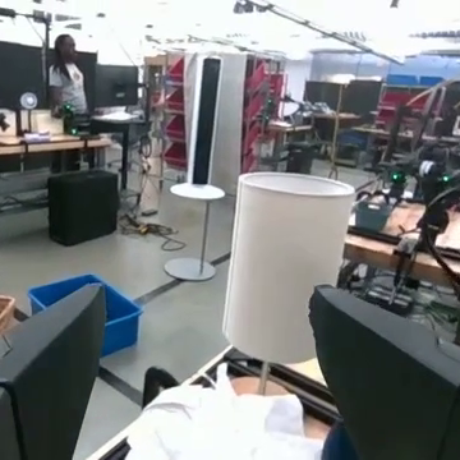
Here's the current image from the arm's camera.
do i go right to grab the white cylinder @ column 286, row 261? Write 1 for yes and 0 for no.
1
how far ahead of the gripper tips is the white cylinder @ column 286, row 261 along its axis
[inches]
around 15.4 inches
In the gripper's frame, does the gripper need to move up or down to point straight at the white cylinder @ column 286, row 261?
down
